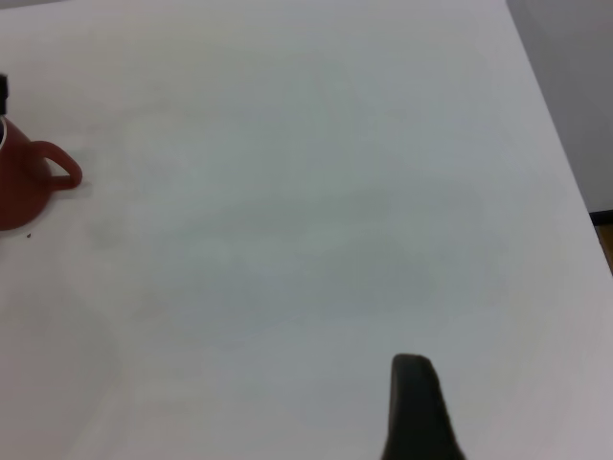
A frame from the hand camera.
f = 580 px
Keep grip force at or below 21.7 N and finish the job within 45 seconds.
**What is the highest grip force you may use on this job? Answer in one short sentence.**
The highest grip force I may use is 21.7 N.

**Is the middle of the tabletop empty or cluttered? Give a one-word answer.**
Empty

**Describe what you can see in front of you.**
A pale, mostly bare tabletop fills most of the view, with a reddish-brown cup partly cut off at the left edge. A dark finger-like tip pokes in from the bottom, and a grey area lies beyond the table's edge on the right.

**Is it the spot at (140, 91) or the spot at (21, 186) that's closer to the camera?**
spot at (21, 186)

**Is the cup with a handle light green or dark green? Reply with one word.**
Reddish-brown

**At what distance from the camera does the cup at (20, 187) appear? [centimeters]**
53.9

